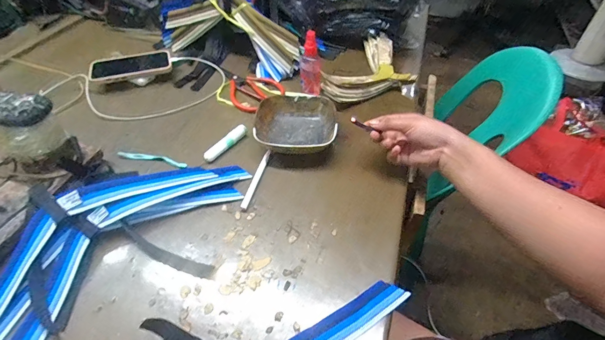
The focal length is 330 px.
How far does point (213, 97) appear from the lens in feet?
2.069

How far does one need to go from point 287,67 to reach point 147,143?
0.988 feet

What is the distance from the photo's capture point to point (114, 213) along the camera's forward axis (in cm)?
41.1

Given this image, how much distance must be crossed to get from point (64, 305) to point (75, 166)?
191 millimetres

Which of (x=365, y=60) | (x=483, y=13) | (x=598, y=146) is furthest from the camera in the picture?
(x=483, y=13)

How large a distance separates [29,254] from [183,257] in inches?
6.91

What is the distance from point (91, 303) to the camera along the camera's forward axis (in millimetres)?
361

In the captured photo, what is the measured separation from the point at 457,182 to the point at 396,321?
24.9cm

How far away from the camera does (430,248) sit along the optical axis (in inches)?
47.35

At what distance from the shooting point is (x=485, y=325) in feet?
3.431

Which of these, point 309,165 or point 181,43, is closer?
point 309,165

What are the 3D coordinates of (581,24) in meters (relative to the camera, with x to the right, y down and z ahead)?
(1.717, -0.892, 2.001)

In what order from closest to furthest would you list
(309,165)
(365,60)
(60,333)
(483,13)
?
(60,333), (309,165), (365,60), (483,13)

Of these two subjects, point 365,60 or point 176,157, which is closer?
point 176,157

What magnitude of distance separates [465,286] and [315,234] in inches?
36.06

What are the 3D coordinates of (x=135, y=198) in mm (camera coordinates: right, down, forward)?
(-220, 37, 428)

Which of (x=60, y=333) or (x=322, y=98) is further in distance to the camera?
(x=322, y=98)

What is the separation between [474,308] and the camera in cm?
107.2

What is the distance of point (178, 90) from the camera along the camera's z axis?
0.646 meters

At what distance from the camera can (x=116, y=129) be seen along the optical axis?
0.560 m

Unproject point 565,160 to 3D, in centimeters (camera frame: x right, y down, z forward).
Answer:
(95.9, -3.3, 118.7)

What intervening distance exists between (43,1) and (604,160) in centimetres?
177.3

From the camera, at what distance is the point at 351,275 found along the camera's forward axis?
0.382 metres
